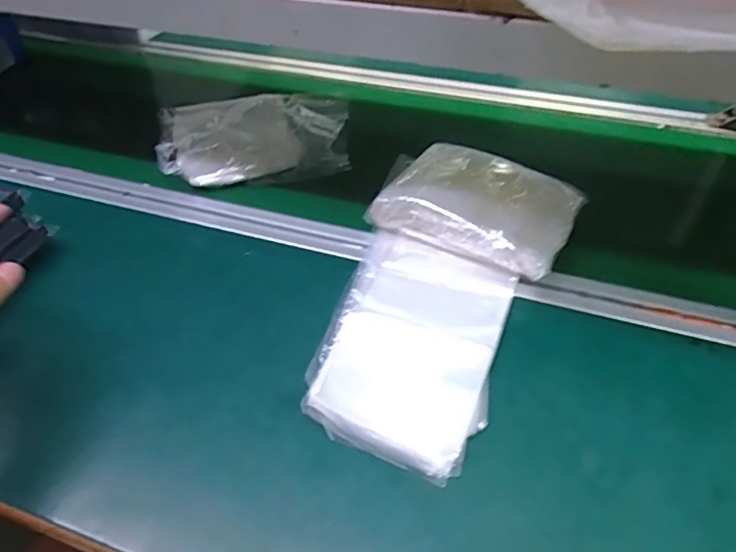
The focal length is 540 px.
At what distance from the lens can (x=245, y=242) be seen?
21.09 inches

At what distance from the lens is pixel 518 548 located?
1.121 ft

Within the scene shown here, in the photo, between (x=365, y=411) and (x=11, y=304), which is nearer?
(x=365, y=411)

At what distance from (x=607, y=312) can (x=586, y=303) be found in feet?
0.059

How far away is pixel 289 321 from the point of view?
45.6 cm

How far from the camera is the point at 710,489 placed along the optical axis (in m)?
0.369

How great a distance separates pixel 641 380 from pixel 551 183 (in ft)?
0.674

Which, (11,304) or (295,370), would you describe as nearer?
(295,370)

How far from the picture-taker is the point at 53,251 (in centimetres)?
50.5

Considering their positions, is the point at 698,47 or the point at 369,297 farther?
the point at 369,297

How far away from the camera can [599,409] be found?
41.3 cm

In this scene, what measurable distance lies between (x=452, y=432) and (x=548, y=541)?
0.087 meters

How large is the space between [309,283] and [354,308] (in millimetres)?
52

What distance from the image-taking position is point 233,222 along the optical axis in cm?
56.9

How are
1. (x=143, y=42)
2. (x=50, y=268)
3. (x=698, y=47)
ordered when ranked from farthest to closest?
(x=143, y=42) → (x=50, y=268) → (x=698, y=47)

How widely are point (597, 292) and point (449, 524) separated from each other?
0.254 meters

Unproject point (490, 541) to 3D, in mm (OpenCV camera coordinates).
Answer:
(76, 166, 343)

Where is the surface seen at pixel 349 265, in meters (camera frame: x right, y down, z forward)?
(-0.018, -0.009, 0.508)

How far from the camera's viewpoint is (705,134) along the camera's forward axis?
27.02 inches

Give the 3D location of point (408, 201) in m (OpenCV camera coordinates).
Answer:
(0.038, -0.069, 0.506)

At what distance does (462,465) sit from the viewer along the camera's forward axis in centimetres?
37.0

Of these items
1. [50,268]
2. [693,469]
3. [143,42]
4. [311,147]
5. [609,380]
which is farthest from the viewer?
[143,42]

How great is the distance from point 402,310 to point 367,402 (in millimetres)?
99
